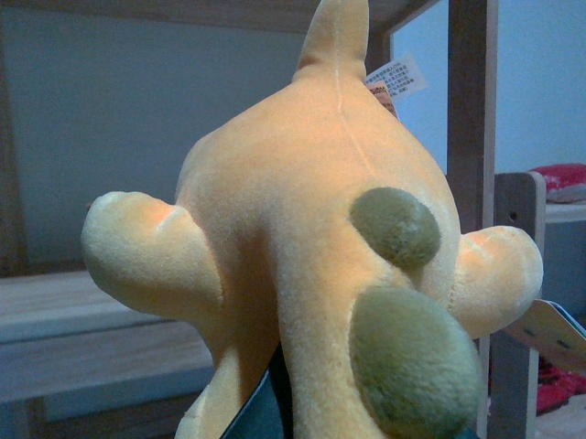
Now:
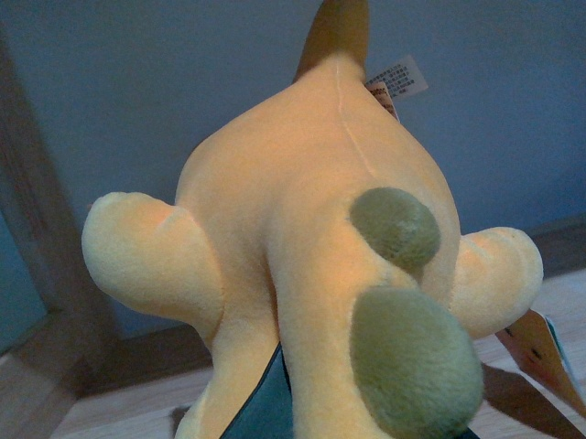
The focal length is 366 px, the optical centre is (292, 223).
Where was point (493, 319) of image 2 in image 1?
moved
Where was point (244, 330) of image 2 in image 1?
moved
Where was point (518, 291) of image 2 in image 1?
moved
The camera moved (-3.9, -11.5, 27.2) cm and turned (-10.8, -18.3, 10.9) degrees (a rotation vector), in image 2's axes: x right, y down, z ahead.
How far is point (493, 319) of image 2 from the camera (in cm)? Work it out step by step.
In image 1: it moved, so can't triangulate
Depth ≈ 14.4 cm
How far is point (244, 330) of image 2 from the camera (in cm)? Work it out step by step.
In image 1: it moved, so can't triangulate
Depth ≈ 12.0 cm
